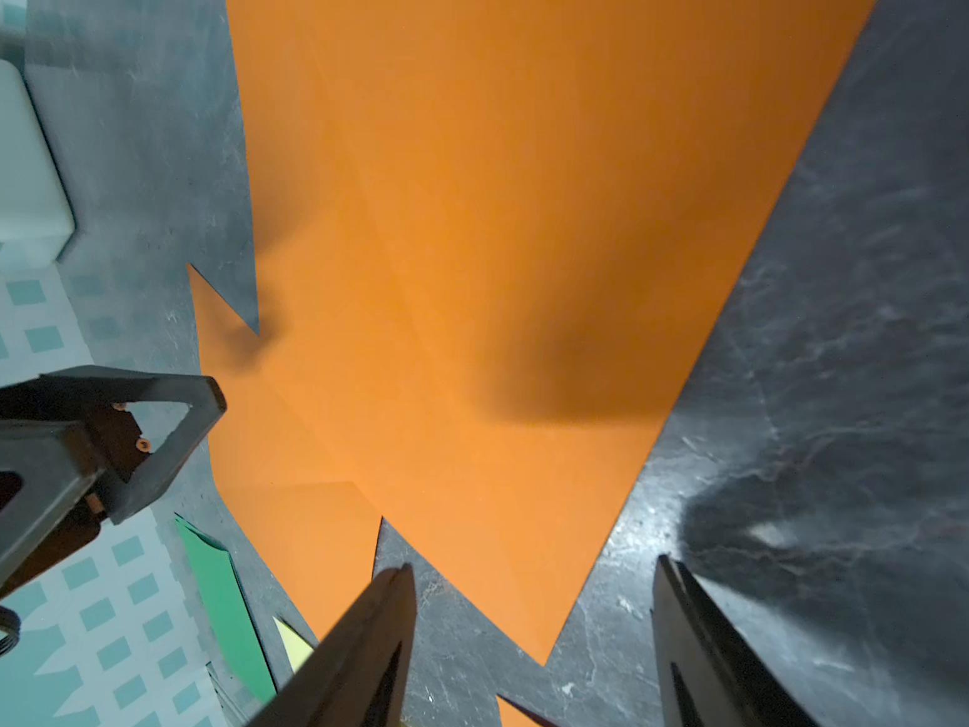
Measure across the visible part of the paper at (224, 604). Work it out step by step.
Real size ≈ 19.2 cm
Edge pixels: (199, 532), (257, 698)
Size in pixels = √((257 − 199)² + (698 − 532)²) = 176 px
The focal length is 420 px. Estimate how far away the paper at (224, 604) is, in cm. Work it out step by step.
Distance from the camera = focal length × real size ÷ size in pixels = 420 × 19.2 ÷ 176 = 45.8 cm
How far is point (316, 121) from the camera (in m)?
0.14
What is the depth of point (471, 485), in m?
0.14
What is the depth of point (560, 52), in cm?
8.8
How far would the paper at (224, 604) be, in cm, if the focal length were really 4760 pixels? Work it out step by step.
Distance from the camera = focal length × real size ÷ size in pixels = 4760 × 19.2 ÷ 176 = 519.3 cm
